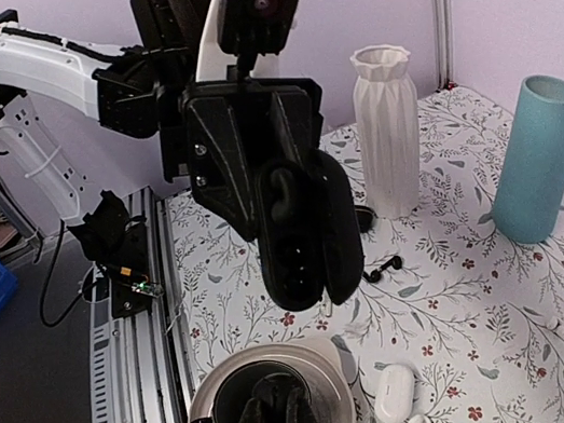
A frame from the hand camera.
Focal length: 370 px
Query: Depth reading at the white vase located at x=390, y=130, in inches?
Result: 16.7 in
Query: depth of the point at x=355, y=247
Report lengths in inches.
Result: 5.6 in
Query: Depth-wise, which is further back, the point at x=59, y=281 or the point at x=500, y=376?
Result: The point at x=59, y=281
Query: Could you work out the distance between the point at x=39, y=155 and the white vase located at x=390, y=130, in inches?
Result: 17.3 in
Query: distance camera the point at x=403, y=7
Report lengths in inches.
Result: 26.3 in
Query: For the log: distance between the point at x=500, y=376 and the point at x=434, y=410, in inches?
Result: 3.4 in
Query: For this image, determine the depth of the point at x=39, y=155. Report lengths in inches.
Result: 15.5 in
